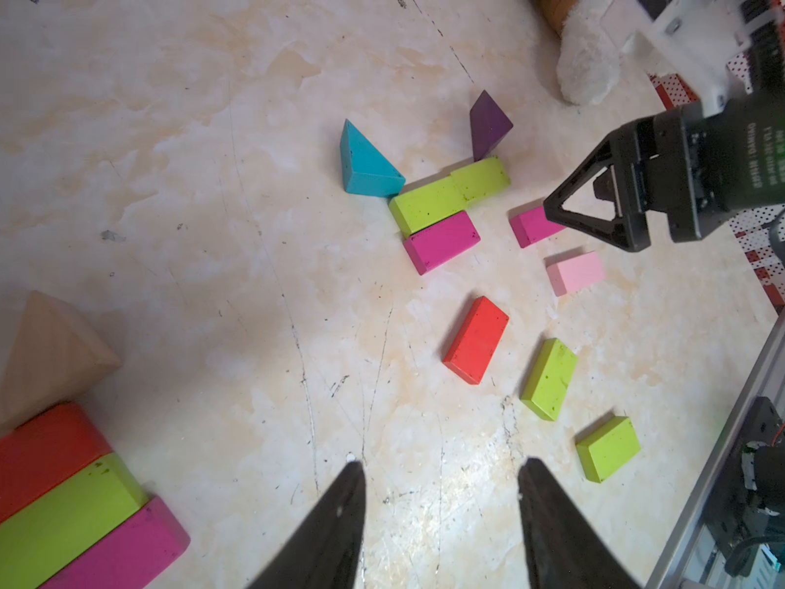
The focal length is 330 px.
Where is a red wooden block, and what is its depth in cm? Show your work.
Position in the image: (478, 338)
Edges: (459, 375), (495, 306)
Span in the image = sqrt((495 - 459)^2 + (375 - 306)^2) = 78 px
Real span ≈ 6.1 cm
Distance from the camera = focal length * real span / span in the image = 330 * 6.1 / 78 = 25.8 cm
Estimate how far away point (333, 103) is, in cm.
26.9
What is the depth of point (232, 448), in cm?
19.0
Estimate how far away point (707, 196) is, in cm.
17.8
